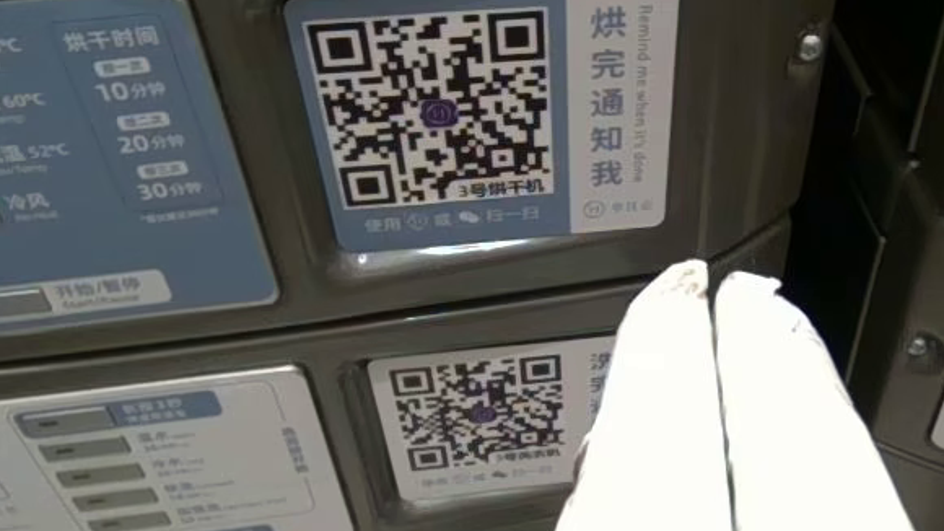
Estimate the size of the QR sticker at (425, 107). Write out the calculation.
True span ≈ 6.1 cm
Endpoints: (323, 115), (551, 99)
Span in the image = √((551 − 323)² + (115 − 99)²) = 229 px
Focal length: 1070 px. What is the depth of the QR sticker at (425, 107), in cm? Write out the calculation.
Depth = focal length × true span ÷ span in the image = 1070 × 6.1 ÷ 229 = 28.5 cm
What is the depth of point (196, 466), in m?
0.381
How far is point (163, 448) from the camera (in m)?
0.372
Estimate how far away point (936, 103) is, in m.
0.365
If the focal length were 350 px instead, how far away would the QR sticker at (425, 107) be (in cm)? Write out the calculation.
Depth = focal length × true span ÷ span in the image = 350 × 6.1 ÷ 229 = 9.3 cm
